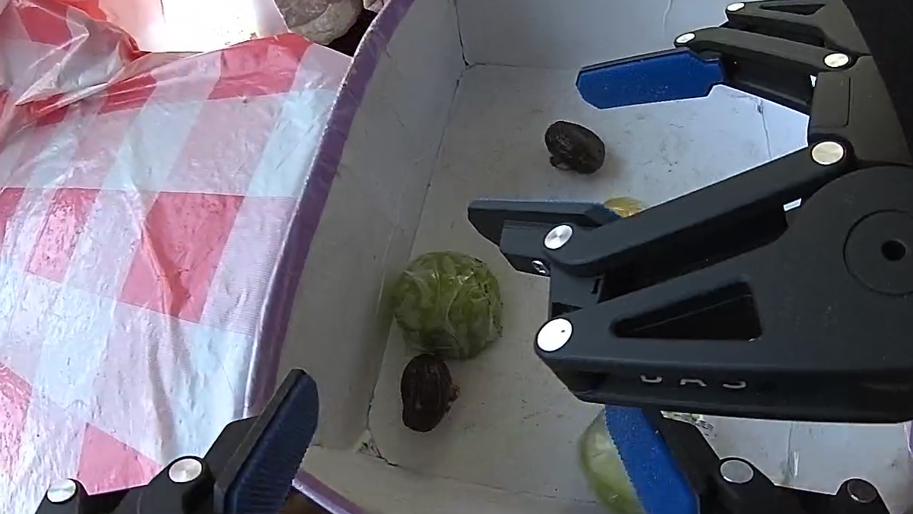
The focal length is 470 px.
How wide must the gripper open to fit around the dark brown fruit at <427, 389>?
2.9 centimeters.
